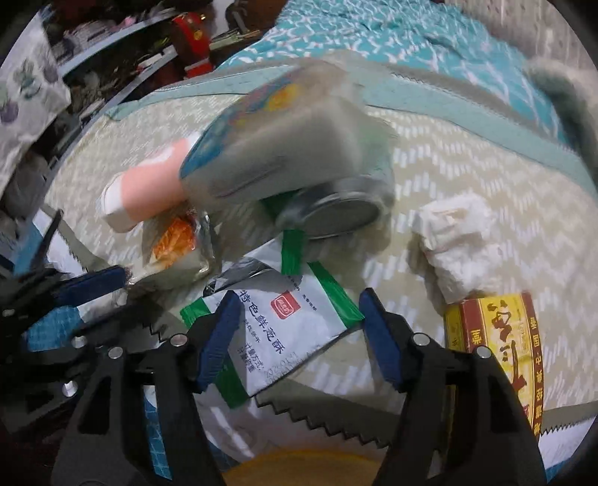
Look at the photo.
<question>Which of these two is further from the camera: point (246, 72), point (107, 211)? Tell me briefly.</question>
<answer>Farther: point (246, 72)</answer>
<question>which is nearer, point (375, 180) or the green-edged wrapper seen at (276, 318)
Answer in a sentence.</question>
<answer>Point (375, 180) sits closer.</answer>
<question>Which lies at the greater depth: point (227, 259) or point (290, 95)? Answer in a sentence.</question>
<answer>Point (227, 259) is further.</answer>
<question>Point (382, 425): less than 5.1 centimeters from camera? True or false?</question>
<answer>false</answer>
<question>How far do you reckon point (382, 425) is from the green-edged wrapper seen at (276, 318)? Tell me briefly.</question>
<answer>Best guess: 8.3 centimeters.</answer>
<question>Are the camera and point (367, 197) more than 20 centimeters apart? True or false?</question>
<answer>false</answer>
